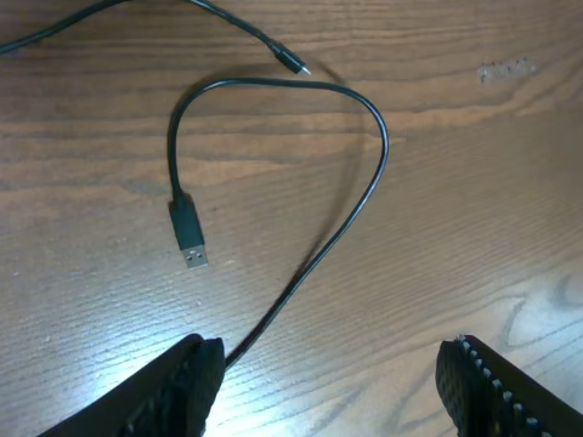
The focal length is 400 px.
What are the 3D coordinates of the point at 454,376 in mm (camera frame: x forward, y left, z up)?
(91, -39, -38)

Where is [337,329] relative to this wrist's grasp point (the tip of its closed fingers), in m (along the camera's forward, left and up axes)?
(0.202, -0.026, -0.050)

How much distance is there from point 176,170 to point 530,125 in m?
0.34

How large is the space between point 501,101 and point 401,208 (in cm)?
15.6

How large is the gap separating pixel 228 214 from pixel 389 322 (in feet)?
0.51

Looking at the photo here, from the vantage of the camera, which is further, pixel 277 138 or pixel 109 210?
pixel 277 138

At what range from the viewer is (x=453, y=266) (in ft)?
1.11

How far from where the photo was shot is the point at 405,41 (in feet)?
1.03

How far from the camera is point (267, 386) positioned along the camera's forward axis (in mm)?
278

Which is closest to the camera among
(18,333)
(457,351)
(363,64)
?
(457,351)

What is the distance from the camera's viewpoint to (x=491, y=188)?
1.163ft

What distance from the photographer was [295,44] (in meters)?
0.28

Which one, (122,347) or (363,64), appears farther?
(363,64)

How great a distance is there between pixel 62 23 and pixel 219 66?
86 millimetres

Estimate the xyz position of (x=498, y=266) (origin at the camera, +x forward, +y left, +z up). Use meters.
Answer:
(0.360, -0.199, -0.046)

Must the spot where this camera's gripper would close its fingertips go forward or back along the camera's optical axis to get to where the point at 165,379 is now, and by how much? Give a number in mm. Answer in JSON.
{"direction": "back", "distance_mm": 19}

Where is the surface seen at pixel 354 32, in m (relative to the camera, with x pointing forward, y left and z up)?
(0.297, -0.048, 0.142)

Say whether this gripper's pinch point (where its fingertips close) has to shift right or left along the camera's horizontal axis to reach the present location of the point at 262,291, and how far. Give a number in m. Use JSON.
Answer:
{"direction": "left", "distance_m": 0.028}

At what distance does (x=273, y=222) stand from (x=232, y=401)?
0.12 m

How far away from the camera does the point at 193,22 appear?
25.5 centimetres

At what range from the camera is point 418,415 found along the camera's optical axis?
327 millimetres

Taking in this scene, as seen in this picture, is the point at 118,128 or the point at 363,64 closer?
the point at 118,128

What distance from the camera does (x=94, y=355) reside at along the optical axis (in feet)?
0.79

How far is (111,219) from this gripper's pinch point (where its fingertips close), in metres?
0.19

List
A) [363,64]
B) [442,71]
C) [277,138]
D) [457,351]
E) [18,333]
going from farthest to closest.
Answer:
[442,71] > [363,64] > [277,138] > [18,333] > [457,351]

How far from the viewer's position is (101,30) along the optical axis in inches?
9.33

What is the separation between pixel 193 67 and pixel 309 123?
0.08 metres
